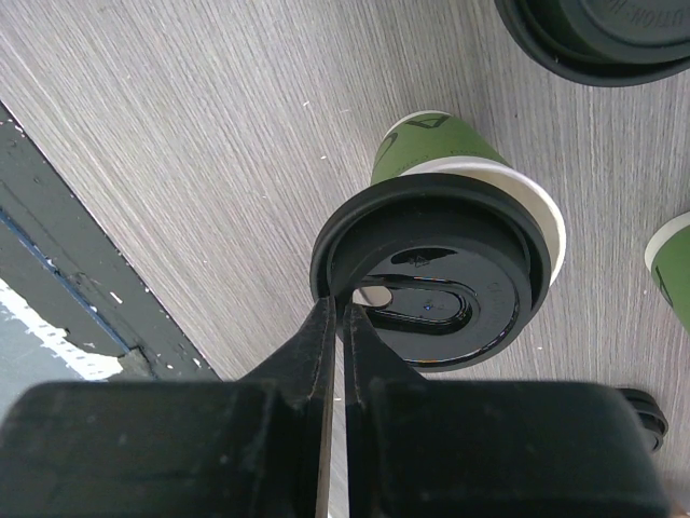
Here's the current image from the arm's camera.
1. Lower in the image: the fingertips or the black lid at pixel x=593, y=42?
The fingertips
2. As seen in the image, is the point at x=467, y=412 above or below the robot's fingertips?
Below
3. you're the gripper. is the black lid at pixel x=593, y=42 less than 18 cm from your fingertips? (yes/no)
Yes
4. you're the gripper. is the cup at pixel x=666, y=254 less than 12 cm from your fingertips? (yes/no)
No
